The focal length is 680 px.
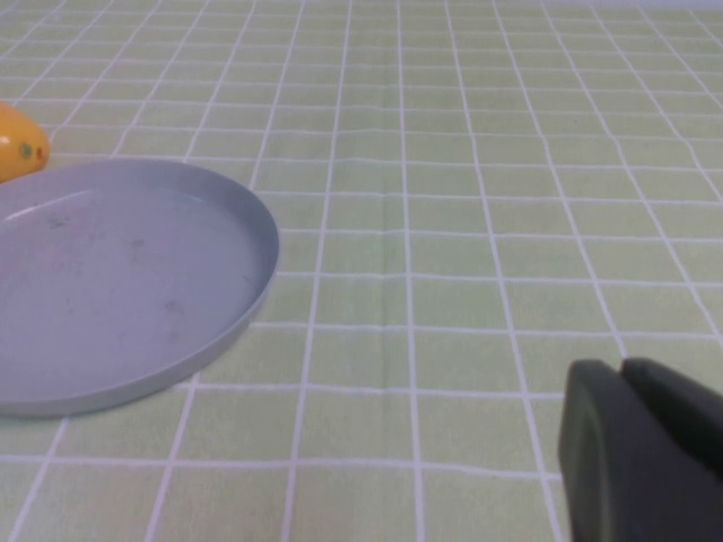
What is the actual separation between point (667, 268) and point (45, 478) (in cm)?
33.1

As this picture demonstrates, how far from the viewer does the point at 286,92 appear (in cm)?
57.1

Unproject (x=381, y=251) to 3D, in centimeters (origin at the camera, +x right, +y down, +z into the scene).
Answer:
(1.7, -1.6, 39.2)

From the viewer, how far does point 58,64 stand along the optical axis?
61.0cm

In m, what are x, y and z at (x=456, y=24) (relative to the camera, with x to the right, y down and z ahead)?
(0.109, -0.264, 0.709)

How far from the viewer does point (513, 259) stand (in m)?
0.39

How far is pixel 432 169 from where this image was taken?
469 mm

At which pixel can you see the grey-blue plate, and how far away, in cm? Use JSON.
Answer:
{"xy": [113, 282], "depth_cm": 35.9}

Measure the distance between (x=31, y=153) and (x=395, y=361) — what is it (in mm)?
261

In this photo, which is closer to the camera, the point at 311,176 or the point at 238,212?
the point at 238,212

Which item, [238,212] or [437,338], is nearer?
[437,338]

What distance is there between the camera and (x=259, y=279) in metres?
0.36

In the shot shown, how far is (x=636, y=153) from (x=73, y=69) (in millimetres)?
472

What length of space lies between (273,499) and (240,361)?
76 mm

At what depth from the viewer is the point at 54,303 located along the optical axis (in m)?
0.35

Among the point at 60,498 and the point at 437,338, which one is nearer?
the point at 60,498

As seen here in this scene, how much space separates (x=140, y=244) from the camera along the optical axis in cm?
38.6

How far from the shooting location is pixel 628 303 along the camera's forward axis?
0.36 metres
